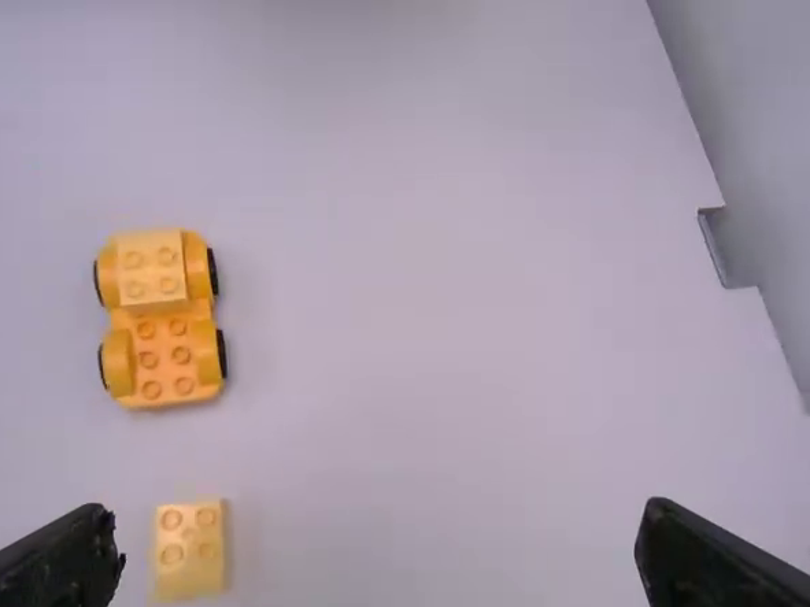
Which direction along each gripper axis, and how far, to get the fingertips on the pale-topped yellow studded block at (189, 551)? Head 8.8cm to the left, 13.1cm down and 11.3cm forward.
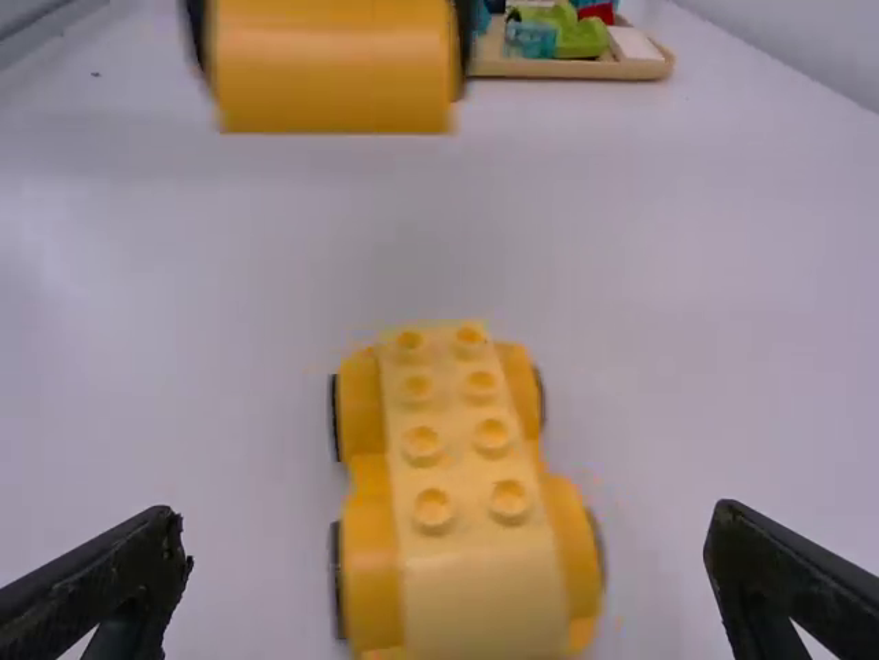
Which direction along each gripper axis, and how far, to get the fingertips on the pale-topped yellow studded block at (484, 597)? Head 0.8cm to the right, 2.3cm down and 0.5cm forward.
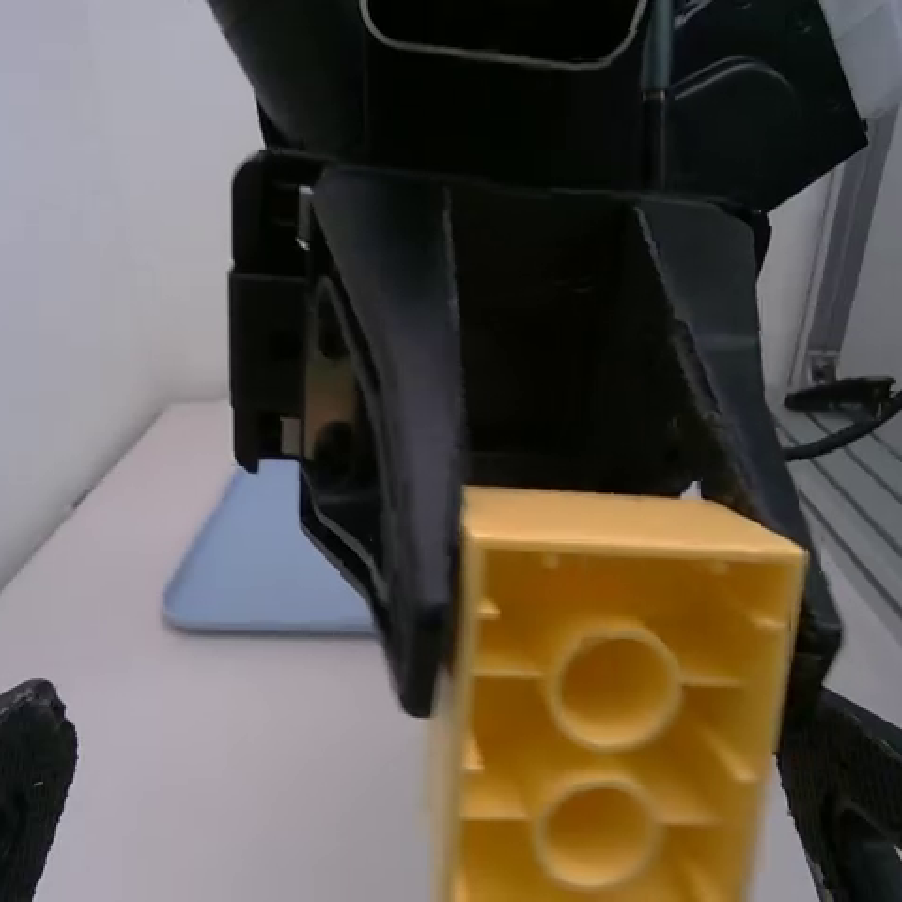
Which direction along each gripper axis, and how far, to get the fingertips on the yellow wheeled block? Head 1.8cm to the right, 2.0cm up and 1.9cm back.
